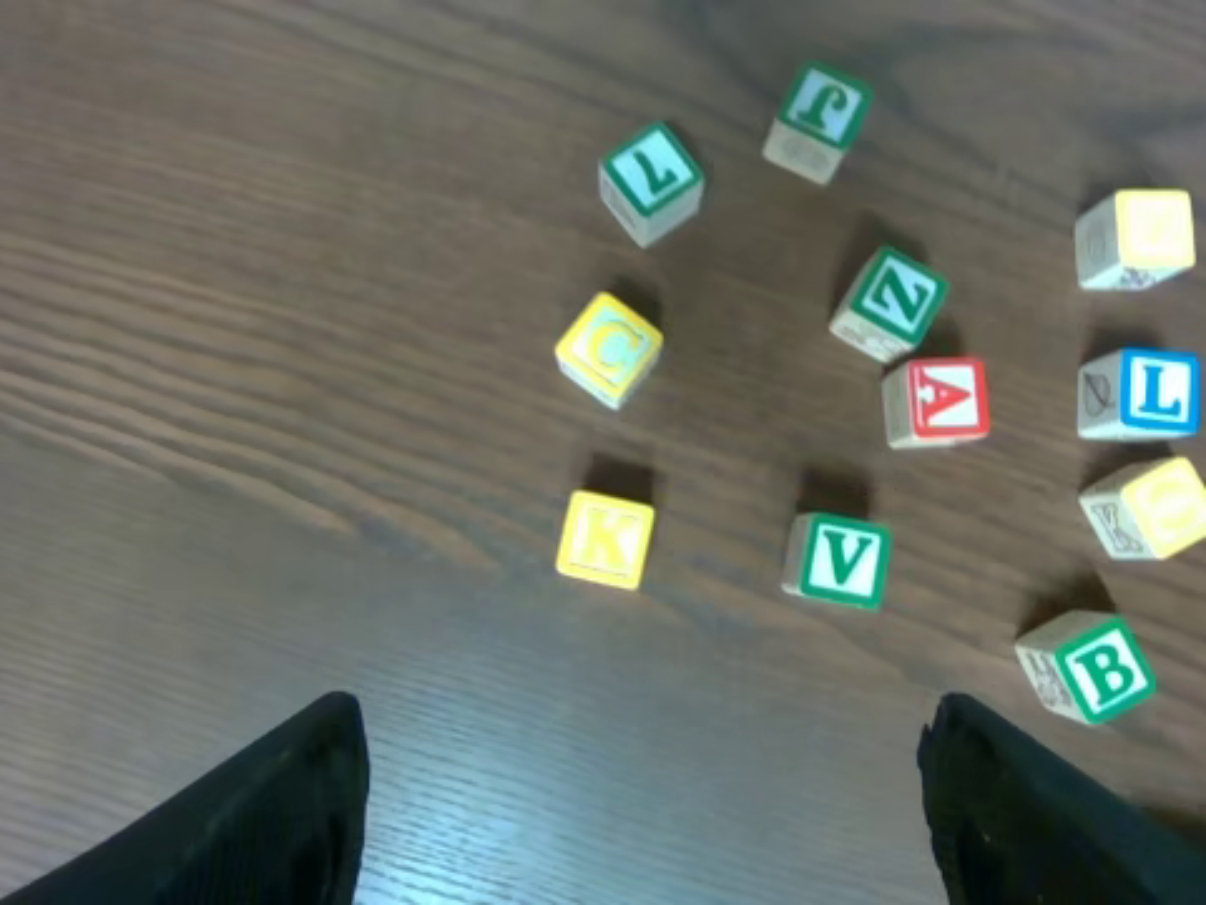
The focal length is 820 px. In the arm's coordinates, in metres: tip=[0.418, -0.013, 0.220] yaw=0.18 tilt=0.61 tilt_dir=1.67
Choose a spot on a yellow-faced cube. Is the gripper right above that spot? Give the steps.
Yellow-faced cube: pixel (609, 529)
Where the gripper would land: (605, 625)
Error right in the image ≈ 0.000 m
Error up in the image ≈ 0.036 m
Image right, in the arm's axes = (cos(yaw), sin(yaw)) = (cos(0.18), sin(0.18)) = (0.984, 0.179)
Image up, in the arm's axes = (-sin(yaw), cos(yaw)) = (-0.179, 0.984)
Move = error right × image right + error up × image up = 0.000 × (0.984, 0.179) + 0.036 × (-0.179, 0.984) = (-0.006, 0.035) m
Goal = tip + move = (0.418, -0.013) + (-0.006, 0.035) = (0.412, 0.022) m
Length of the move = √((-0.006)² + 0.035²) = 0.036 m
Lined up (within 0.02 m)? 0.036 ≥ 0.02, so no
